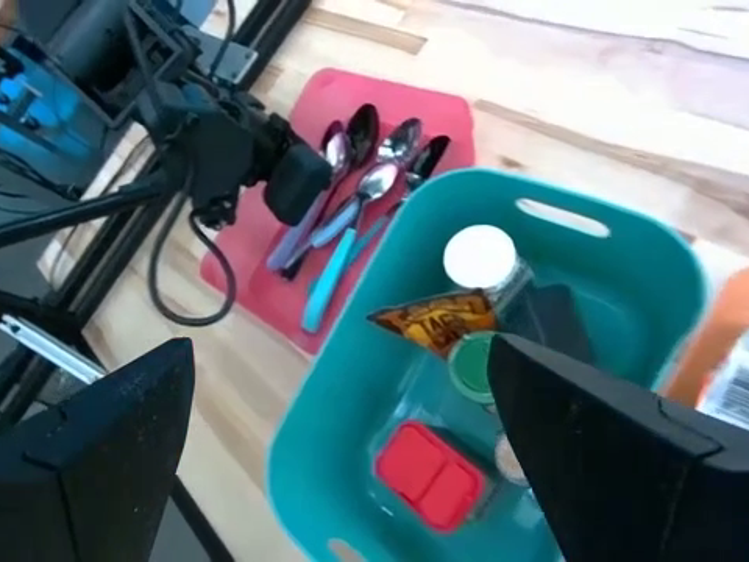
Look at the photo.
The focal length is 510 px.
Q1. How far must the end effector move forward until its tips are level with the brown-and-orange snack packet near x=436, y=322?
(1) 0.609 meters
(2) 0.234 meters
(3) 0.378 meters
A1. (2)

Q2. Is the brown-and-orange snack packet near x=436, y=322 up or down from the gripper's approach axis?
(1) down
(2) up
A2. (1)

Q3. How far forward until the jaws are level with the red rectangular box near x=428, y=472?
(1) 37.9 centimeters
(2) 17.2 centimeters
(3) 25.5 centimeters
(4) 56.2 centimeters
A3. (2)

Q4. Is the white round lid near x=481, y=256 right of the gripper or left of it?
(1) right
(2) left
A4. (1)

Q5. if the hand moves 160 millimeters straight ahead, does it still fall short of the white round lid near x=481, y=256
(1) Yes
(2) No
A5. (1)

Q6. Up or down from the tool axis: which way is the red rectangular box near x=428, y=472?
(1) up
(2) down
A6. (2)

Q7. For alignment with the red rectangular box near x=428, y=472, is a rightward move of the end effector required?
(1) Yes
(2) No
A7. (1)

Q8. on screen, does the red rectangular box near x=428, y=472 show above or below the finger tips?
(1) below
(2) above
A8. (1)

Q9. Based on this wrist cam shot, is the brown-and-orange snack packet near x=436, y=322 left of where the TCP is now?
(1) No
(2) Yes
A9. (1)

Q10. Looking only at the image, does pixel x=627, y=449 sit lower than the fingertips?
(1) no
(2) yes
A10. (2)

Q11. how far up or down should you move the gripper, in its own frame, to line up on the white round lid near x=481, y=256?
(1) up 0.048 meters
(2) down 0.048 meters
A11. (2)

